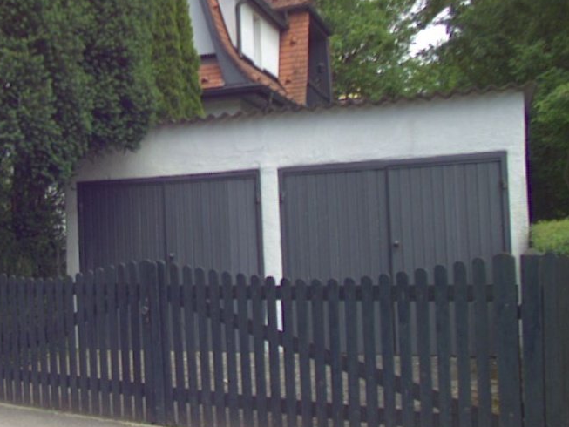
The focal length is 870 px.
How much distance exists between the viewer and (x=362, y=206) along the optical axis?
10184 millimetres

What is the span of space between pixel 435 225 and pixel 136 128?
135 inches

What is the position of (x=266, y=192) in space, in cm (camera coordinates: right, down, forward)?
(-23, -24, 1037)

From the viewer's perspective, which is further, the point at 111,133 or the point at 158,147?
the point at 158,147

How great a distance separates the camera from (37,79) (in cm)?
800

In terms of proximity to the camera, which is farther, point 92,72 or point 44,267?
point 44,267

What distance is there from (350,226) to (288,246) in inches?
28.4

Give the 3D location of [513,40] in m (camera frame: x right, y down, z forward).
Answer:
(3.17, -2.41, 13.80)

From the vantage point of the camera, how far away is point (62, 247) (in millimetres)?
10658

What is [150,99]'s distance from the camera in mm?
9950

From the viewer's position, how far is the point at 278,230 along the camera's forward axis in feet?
33.9

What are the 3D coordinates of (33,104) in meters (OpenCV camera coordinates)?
(-2.34, -1.01, 7.97)

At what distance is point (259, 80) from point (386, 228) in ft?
31.8

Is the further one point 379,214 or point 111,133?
point 379,214

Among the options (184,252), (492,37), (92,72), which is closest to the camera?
(92,72)

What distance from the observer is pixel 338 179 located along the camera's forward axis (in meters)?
10.2

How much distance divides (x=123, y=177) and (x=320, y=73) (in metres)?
17.4

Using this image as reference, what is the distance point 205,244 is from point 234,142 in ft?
4.04

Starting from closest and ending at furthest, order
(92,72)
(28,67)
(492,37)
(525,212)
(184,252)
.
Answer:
(28,67) < (92,72) < (525,212) < (184,252) < (492,37)

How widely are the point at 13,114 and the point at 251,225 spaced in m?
3.47

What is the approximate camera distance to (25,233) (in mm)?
9734

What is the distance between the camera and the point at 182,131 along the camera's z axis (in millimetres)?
10616

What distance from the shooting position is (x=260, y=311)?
645cm
